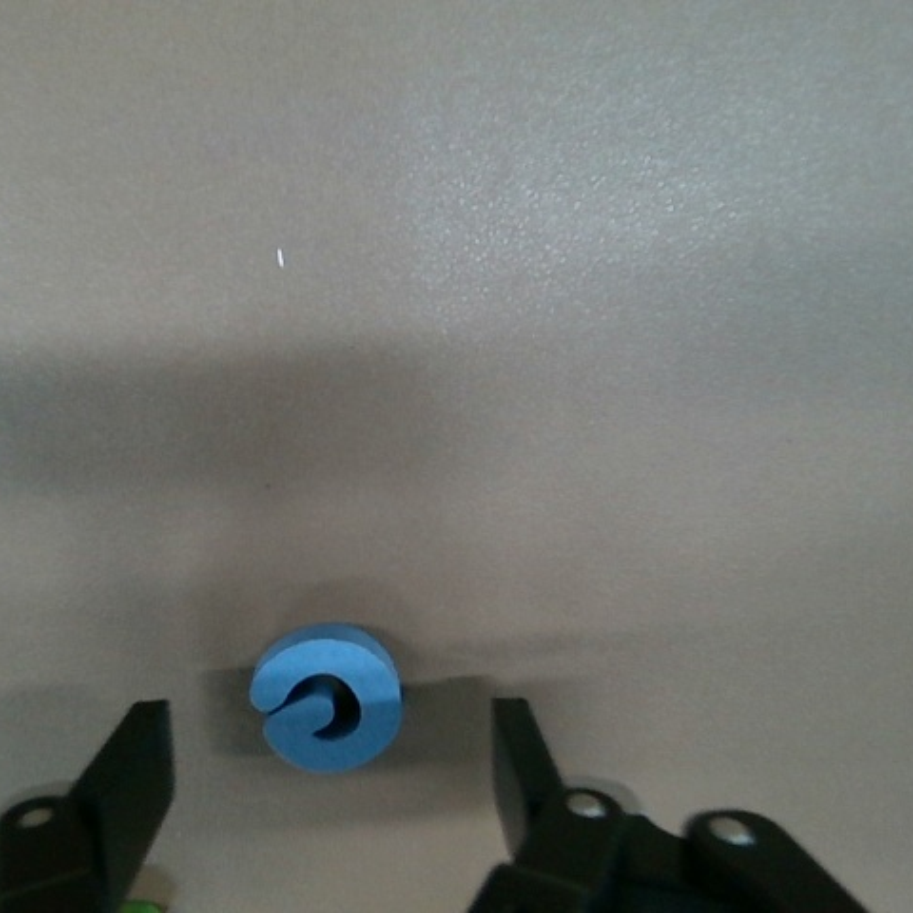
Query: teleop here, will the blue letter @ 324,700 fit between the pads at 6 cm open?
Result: Yes.
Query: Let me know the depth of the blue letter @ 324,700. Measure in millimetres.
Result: 156
